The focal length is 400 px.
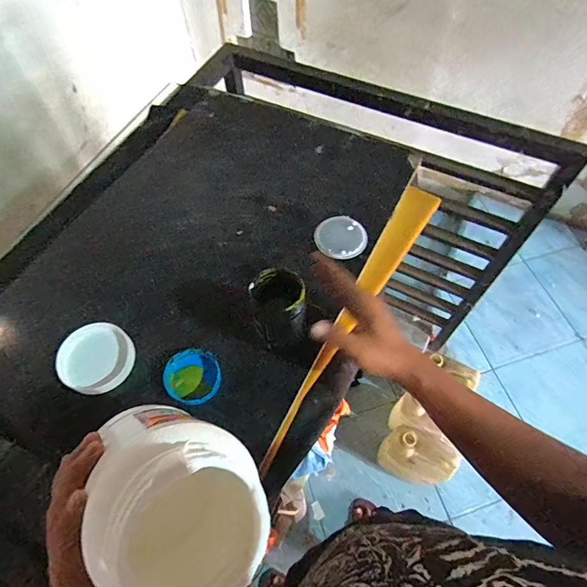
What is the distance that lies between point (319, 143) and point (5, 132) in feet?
4.587

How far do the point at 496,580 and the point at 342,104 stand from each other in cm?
88.4

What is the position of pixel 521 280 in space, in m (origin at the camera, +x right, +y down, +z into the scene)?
(0.955, -0.055, 1.662)

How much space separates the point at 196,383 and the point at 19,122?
1544 millimetres

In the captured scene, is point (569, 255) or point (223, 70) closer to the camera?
point (223, 70)

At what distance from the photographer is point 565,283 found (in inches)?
64.98

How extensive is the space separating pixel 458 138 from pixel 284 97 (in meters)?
0.417

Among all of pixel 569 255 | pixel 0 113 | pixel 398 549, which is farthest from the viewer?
pixel 569 255

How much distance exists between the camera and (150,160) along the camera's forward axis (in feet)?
2.195

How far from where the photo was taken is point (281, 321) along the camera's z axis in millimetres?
482

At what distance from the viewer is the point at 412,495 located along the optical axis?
129.5 centimetres

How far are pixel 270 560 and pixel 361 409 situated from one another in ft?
1.787

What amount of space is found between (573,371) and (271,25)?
1917mm

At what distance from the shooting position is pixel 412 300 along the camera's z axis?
137.0cm

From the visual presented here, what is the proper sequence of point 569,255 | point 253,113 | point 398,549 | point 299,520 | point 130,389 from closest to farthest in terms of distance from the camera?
point 398,549
point 130,389
point 253,113
point 299,520
point 569,255

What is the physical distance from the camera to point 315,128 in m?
0.654

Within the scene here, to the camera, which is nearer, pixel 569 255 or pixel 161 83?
pixel 569 255

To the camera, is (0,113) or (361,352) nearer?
(361,352)

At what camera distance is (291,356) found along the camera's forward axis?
0.481m

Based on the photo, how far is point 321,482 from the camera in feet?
4.286

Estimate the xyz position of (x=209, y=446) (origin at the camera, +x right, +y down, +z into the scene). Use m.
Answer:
(-0.047, 0.086, 0.223)

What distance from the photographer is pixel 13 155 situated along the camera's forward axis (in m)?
1.493

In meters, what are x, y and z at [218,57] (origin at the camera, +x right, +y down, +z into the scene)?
(-0.175, -0.548, 0.920)
